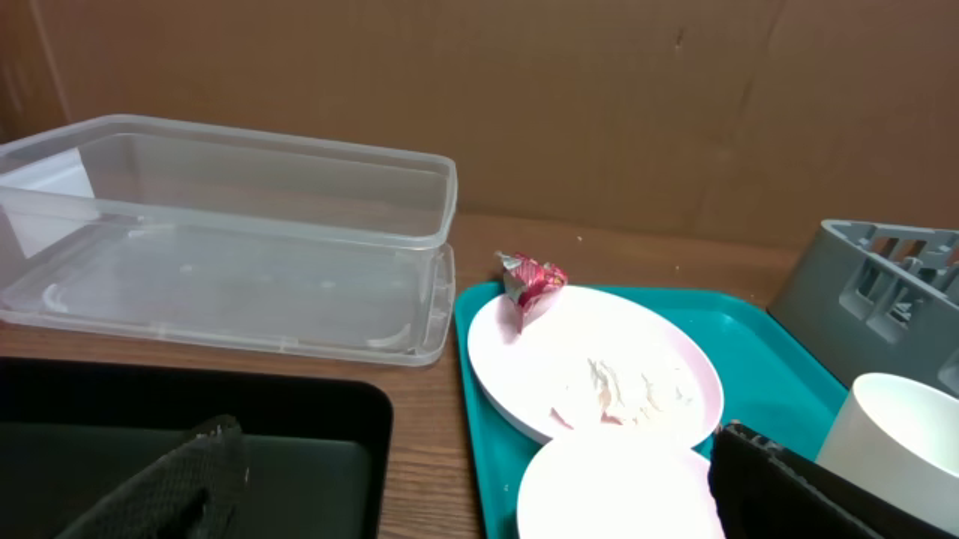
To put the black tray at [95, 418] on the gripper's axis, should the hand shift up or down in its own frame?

down

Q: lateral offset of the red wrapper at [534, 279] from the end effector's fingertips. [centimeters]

right by 4.5 cm

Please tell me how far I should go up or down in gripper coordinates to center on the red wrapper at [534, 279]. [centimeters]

down by 11.5 cm

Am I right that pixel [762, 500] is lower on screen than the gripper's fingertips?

yes

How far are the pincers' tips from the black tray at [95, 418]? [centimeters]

~28.0 cm

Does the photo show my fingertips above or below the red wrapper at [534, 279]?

below

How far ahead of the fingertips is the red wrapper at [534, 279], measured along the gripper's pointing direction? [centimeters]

~29.6 cm

